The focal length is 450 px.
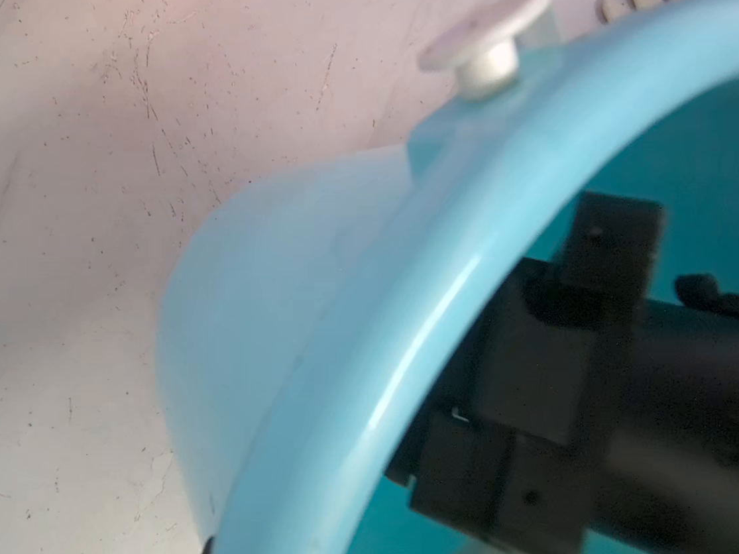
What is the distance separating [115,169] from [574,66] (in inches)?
10.80

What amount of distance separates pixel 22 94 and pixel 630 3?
526 mm

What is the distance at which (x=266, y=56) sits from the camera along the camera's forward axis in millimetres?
325

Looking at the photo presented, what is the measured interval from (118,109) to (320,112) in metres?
0.14

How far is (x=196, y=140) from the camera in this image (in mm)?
290

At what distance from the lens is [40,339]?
225mm

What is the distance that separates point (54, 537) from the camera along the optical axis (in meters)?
0.21

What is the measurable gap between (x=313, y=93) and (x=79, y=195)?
0.585 feet

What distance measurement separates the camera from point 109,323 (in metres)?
0.24

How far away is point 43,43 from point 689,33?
0.33 metres

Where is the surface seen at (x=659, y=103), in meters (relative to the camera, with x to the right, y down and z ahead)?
(0.035, -0.020, 0.067)

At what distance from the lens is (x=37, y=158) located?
0.797 ft

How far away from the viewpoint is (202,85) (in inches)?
11.79

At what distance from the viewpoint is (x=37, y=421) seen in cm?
21.6

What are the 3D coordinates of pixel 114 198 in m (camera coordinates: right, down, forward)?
(-0.162, -0.048, 0.259)

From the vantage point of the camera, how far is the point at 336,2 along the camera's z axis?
1.181 feet

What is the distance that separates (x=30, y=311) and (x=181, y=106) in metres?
0.16

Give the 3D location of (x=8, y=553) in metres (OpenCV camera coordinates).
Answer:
(-0.197, 0.143, 0.198)
